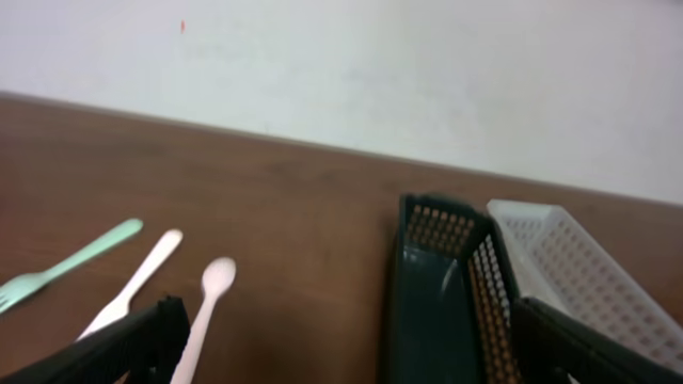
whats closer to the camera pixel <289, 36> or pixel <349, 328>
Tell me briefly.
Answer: Of pixel <289, 36> and pixel <349, 328>, the lower depth value goes to pixel <349, 328>.
